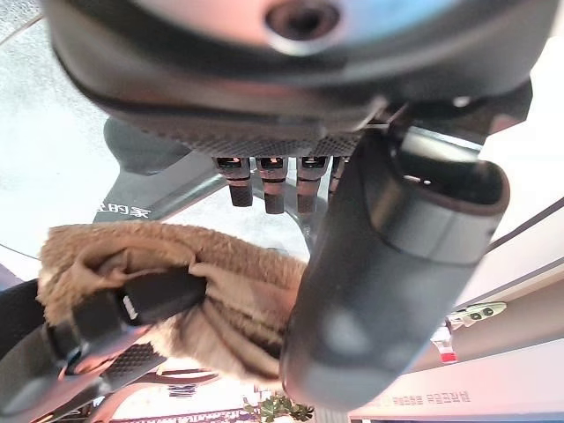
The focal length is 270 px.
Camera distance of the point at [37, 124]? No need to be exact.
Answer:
68 centimetres
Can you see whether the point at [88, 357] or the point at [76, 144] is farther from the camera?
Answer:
the point at [76, 144]
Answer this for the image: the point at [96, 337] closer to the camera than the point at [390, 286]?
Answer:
no
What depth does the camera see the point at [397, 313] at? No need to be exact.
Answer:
7 centimetres
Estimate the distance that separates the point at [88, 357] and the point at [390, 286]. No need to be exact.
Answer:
16 centimetres
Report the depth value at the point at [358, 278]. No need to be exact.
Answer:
7 centimetres
